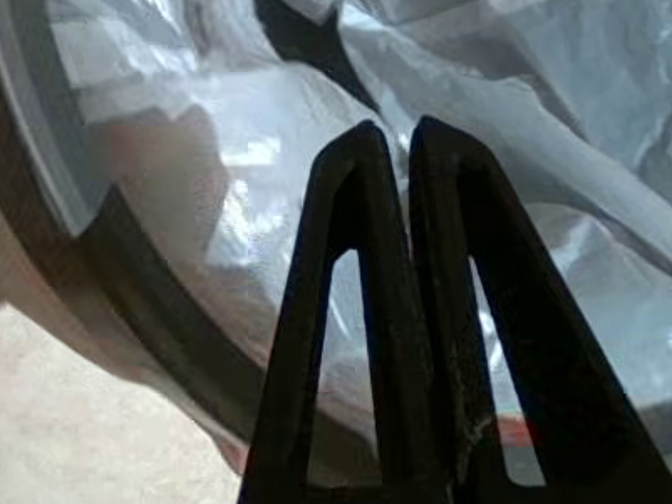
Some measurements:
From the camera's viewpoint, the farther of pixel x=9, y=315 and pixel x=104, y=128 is pixel x=9, y=315.
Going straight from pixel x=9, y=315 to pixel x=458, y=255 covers 40.9 centimetres.
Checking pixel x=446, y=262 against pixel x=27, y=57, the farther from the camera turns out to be pixel x=27, y=57.
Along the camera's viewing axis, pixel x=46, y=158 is 16.1 centimetres out.
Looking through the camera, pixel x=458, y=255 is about 10.4 centimetres away.
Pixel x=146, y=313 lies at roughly 16.9 centimetres from the camera.
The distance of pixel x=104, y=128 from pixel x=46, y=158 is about 1.4 centimetres.
